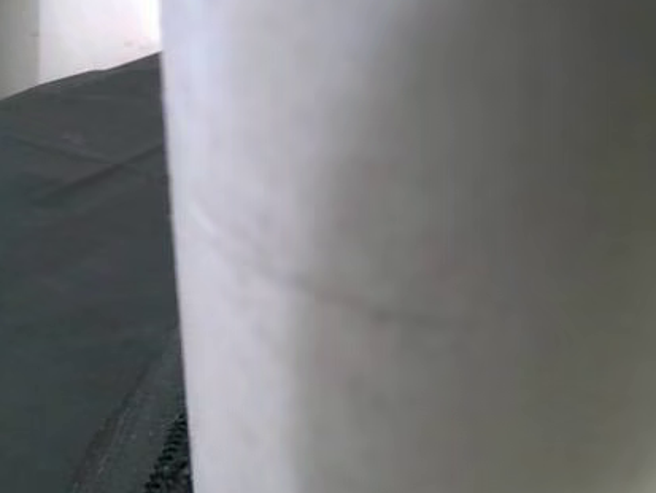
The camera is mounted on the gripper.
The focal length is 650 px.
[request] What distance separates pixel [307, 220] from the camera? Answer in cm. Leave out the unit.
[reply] 4.9
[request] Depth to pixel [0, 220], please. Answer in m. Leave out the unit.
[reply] 0.397
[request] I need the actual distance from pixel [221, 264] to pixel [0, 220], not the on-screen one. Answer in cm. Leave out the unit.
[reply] 39.5
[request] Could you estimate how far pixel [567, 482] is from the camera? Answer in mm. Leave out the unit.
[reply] 57
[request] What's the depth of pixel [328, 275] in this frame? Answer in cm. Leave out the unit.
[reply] 5.0
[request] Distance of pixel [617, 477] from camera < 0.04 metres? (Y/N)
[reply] N
